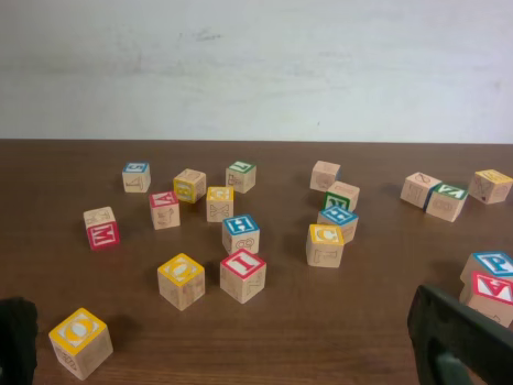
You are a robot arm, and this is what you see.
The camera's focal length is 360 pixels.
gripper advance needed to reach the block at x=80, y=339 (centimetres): 11
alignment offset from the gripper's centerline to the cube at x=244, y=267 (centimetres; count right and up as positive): 3, -13
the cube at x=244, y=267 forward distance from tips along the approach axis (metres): 0.18
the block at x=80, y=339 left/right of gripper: left
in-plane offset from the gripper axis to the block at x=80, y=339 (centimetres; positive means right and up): -9, -13
